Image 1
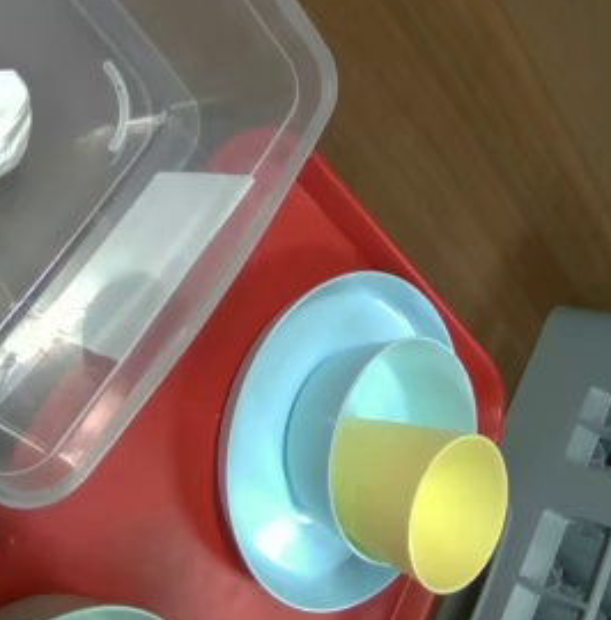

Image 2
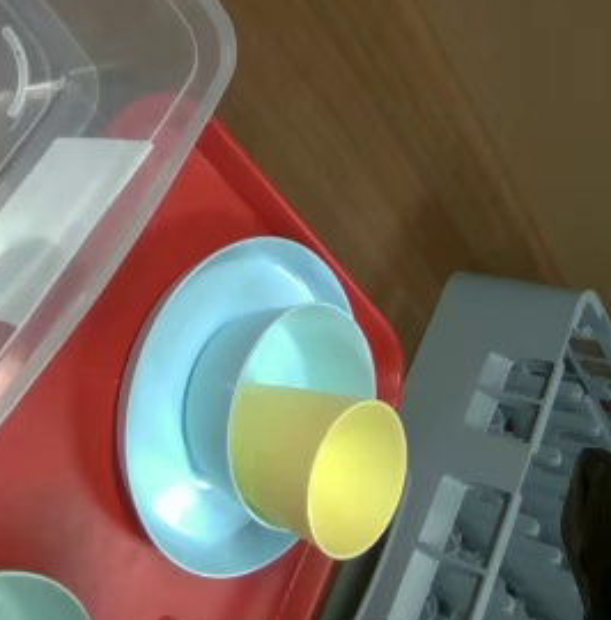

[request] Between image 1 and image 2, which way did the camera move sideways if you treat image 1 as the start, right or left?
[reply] right
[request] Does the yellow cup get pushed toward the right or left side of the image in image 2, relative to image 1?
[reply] left
